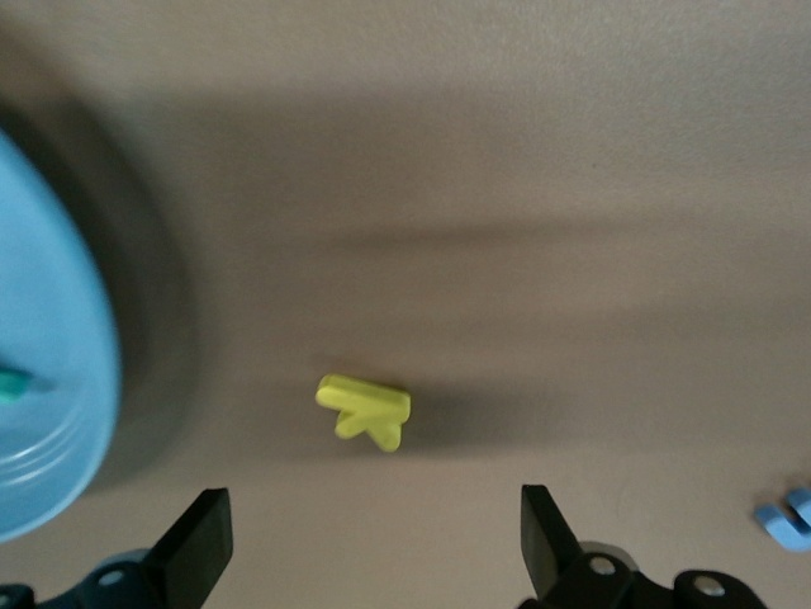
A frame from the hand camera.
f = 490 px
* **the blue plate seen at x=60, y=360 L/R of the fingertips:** Left.
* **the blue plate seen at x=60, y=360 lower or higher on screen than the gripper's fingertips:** Higher.
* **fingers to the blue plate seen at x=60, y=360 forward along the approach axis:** 0.005 m.
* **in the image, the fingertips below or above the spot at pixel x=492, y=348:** Below.
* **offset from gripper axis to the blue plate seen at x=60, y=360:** Left 0.109 m; up 0.045 m.
